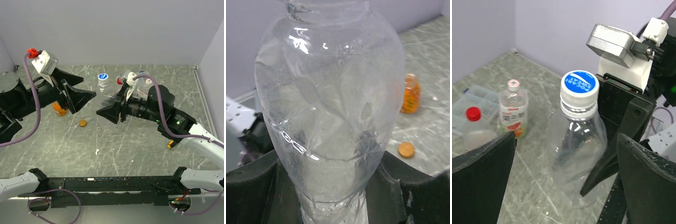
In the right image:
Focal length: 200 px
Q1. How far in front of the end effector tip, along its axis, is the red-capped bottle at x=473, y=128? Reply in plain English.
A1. Something like 0.193 meters.

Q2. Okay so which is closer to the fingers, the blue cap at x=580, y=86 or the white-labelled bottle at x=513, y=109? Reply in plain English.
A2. The answer is the blue cap.

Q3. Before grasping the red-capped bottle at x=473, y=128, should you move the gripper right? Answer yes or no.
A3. No.

